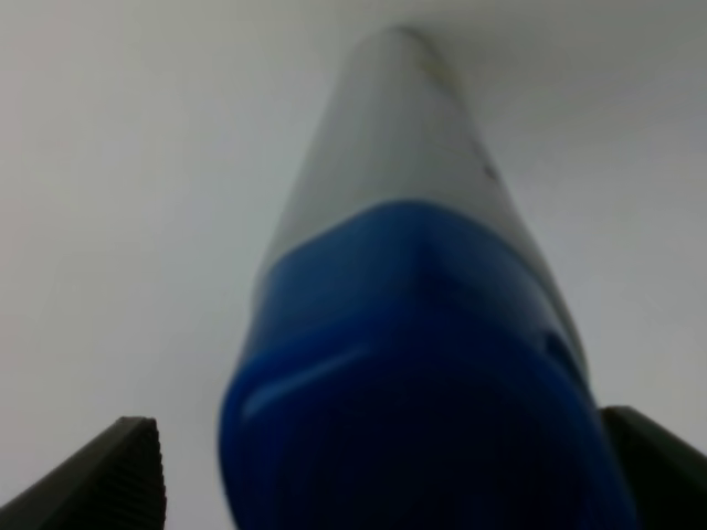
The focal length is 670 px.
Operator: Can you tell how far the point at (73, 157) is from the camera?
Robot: roughly 215 millimetres
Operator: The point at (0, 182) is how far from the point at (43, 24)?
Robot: roughly 54 millimetres
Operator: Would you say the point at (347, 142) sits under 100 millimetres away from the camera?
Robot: no
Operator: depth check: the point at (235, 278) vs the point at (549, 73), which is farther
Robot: the point at (235, 278)
